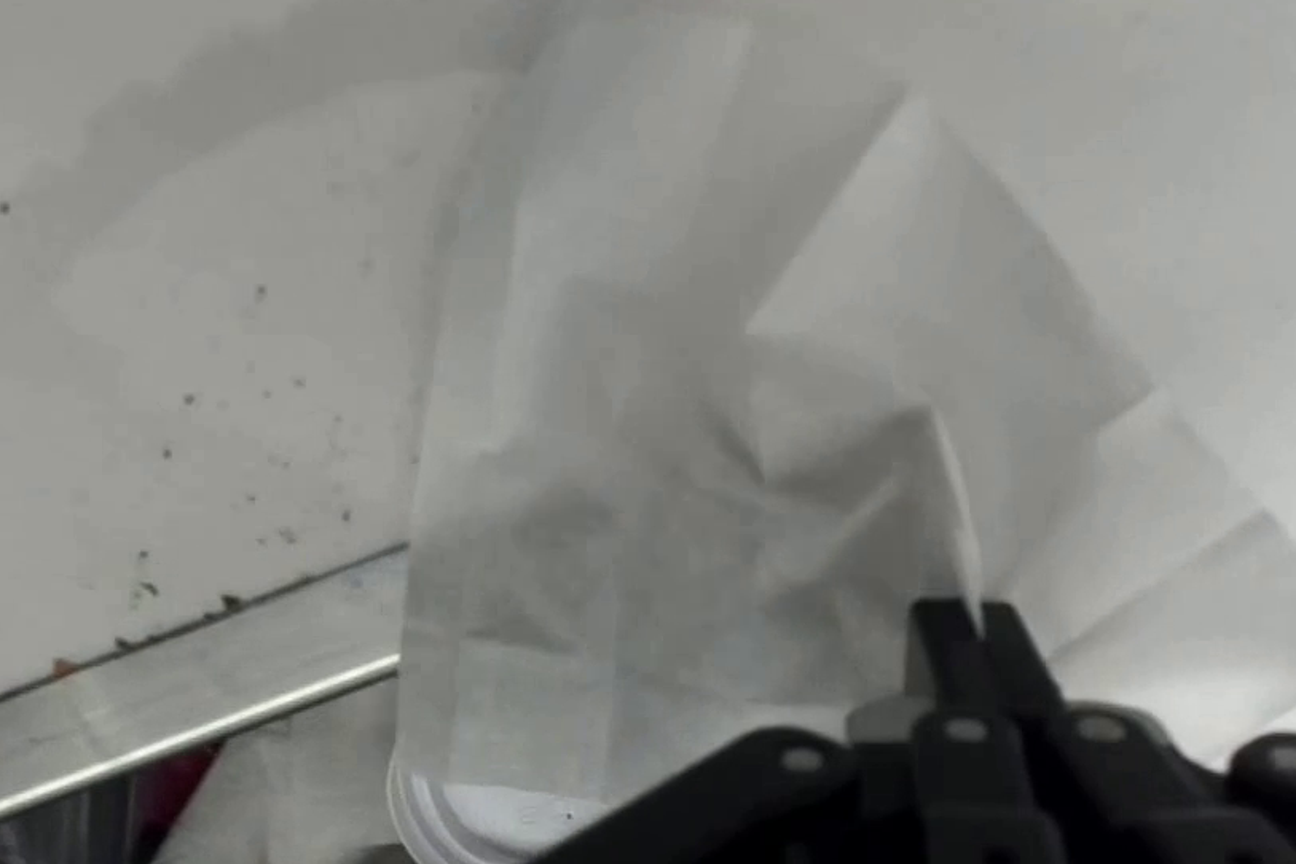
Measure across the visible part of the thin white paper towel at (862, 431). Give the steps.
True size ≈ 12.1 cm
Endpoints: (432, 381), (1228, 475)
Apparent size = √((1228 − 432)² + (475 − 381)²) = 802 px
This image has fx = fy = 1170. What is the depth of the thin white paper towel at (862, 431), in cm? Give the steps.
Depth = focal length × true size ÷ apparent size = 1170 × 12.1 ÷ 802 = 17.7 cm
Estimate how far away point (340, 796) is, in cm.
40.9
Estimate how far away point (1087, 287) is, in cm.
18.6
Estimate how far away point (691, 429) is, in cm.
17.8
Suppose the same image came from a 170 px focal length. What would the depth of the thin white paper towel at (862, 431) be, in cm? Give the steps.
Depth = focal length × true size ÷ apparent size = 170 × 12.1 ÷ 802 = 2.6 cm
